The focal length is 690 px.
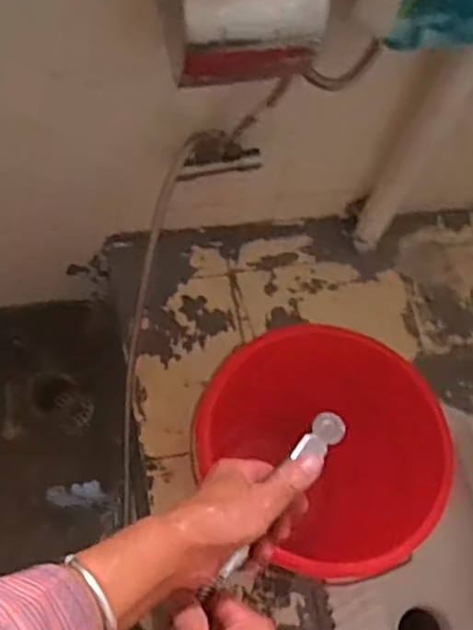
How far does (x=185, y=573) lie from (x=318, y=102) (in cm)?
89.1

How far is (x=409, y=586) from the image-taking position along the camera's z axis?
3.814 ft

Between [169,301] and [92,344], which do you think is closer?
[169,301]

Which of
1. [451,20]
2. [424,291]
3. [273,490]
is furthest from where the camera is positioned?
[424,291]

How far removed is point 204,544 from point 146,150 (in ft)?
3.613

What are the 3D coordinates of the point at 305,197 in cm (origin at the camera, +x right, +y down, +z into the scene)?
(11.4, -19.5, 121.8)

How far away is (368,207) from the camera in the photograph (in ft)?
3.931

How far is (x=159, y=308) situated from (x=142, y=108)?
1.443 feet

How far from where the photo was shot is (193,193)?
115.1 centimetres

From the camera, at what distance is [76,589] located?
0.357 metres

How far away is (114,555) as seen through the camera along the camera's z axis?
385mm

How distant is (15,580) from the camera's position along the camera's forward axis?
353 mm

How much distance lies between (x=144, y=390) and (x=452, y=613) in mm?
632

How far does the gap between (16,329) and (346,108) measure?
716 millimetres

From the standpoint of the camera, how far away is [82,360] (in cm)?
133.4

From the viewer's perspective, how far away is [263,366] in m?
0.843

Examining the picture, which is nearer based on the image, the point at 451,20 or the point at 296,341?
the point at 451,20

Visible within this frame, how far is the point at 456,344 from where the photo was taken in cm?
120.4

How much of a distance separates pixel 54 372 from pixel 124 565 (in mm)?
976

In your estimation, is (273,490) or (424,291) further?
(424,291)

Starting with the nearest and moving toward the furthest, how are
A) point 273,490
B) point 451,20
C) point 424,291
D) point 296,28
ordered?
point 273,490 < point 296,28 < point 451,20 < point 424,291

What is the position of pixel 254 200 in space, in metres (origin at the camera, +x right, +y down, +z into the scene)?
(0.027, -0.189, 1.197)

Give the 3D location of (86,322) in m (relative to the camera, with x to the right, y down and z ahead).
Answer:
(-0.295, 0.015, 1.340)
